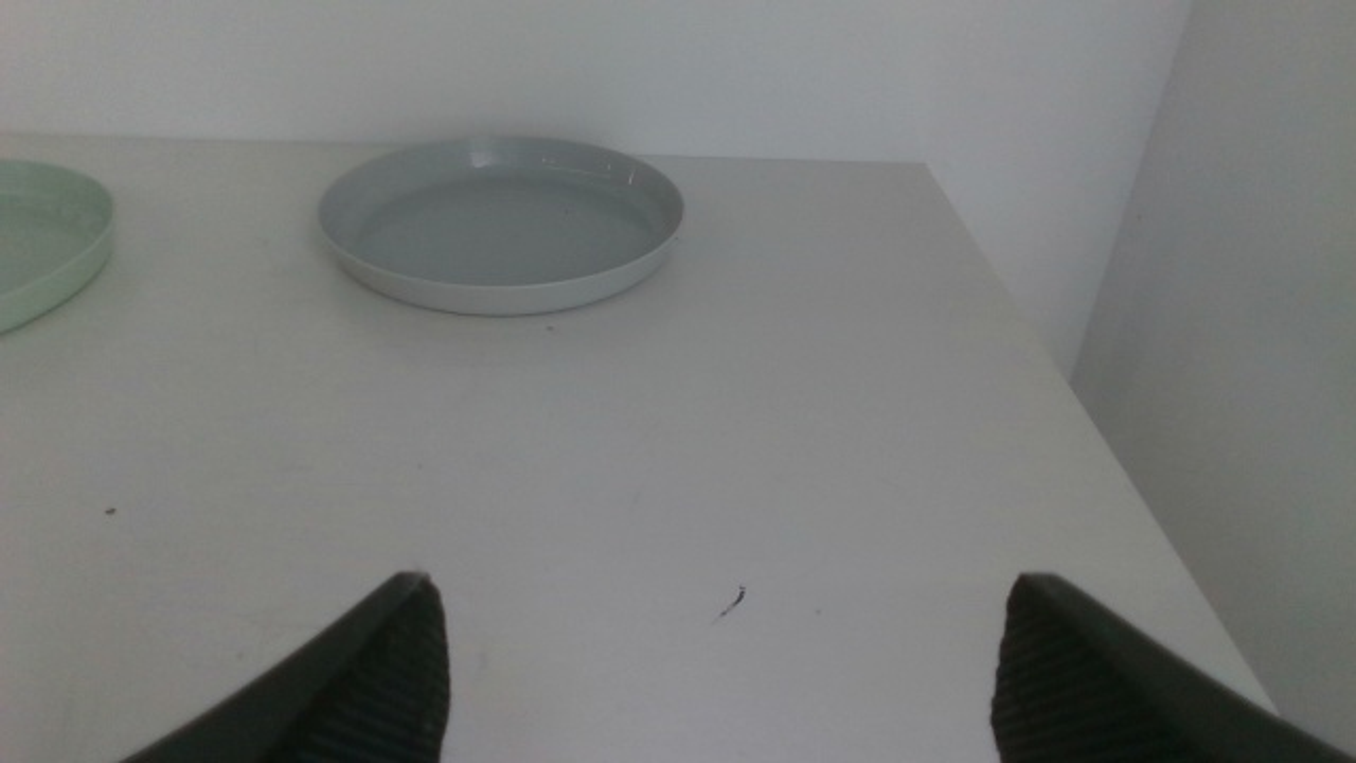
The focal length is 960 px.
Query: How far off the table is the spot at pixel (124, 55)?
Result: about 4.9 centimetres
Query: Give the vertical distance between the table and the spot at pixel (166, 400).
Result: about 0.0 centimetres
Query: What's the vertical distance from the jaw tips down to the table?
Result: about 14.2 centimetres
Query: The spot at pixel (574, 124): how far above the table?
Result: about 1.7 centimetres
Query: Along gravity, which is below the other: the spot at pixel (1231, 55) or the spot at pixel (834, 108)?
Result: the spot at pixel (834, 108)
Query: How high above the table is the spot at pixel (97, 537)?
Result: about 0.0 centimetres
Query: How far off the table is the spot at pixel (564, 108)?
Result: about 2.7 centimetres
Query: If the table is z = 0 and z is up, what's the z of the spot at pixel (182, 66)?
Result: about 4.4 centimetres
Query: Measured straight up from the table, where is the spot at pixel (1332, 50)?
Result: about 11.5 centimetres
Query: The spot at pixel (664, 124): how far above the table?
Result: about 1.9 centimetres
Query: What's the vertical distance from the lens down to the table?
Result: about 23.5 centimetres
